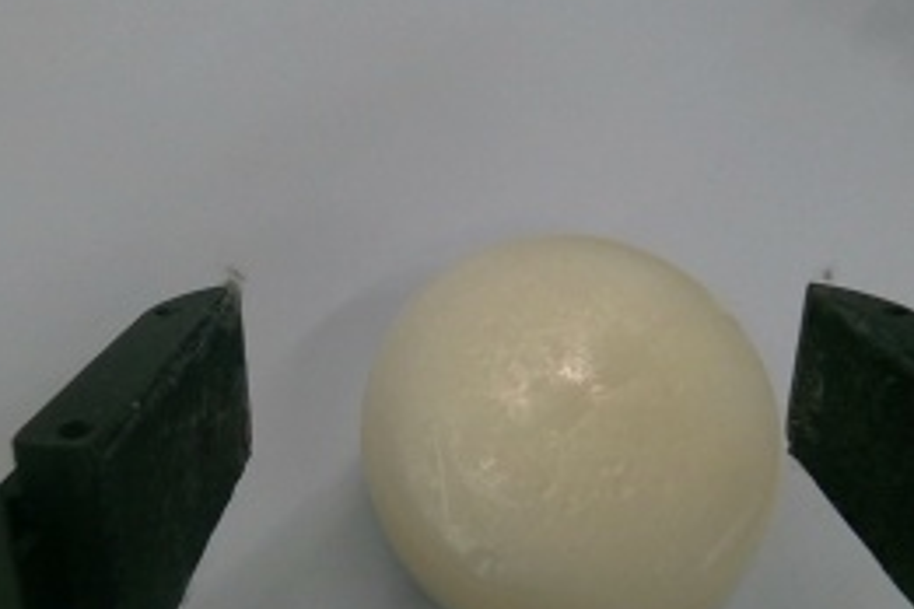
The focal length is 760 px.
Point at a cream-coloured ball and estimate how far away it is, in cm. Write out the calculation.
Position in the image: (569, 439)
Opposite edges: (362, 444), (779, 444)
Size in pixels = 779 - 362 = 417 px
Physical size: about 6.3 cm
Depth = focal length * physical size / size in pixels = 760 * 6.3 / 417 = 11.5 cm
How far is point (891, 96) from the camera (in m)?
0.197
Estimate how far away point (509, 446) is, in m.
0.110
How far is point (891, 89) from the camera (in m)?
0.198
